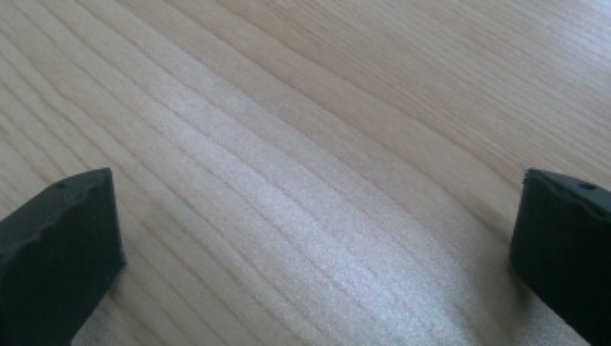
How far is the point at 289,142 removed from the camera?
0.361ft

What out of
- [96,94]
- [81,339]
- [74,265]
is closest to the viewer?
[74,265]

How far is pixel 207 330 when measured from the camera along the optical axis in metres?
0.089

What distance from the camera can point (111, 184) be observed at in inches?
2.99

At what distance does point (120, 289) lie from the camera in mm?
92

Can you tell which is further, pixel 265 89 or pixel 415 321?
pixel 265 89

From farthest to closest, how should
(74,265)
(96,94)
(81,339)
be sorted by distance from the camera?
(96,94) → (81,339) → (74,265)

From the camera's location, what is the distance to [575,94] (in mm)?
122

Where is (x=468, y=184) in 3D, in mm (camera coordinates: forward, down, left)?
(108, 3, -42)

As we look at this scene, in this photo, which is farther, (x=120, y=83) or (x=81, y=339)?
(x=120, y=83)

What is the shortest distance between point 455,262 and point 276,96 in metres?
0.064

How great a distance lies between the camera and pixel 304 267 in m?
0.096

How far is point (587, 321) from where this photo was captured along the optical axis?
0.072 m

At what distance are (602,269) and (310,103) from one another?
0.247 feet

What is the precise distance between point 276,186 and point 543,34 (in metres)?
0.100

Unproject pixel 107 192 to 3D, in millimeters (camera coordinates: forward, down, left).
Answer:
(74, 4, 38)

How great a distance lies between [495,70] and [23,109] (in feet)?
0.462

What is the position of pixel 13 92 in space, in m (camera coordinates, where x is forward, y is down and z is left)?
(0.112, -0.024, 0.087)

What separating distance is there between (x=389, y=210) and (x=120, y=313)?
6.9cm

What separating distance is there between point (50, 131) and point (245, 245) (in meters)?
0.065

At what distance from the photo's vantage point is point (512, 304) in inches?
3.77

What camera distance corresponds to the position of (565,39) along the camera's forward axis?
131 mm

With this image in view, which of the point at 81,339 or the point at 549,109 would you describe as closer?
the point at 81,339
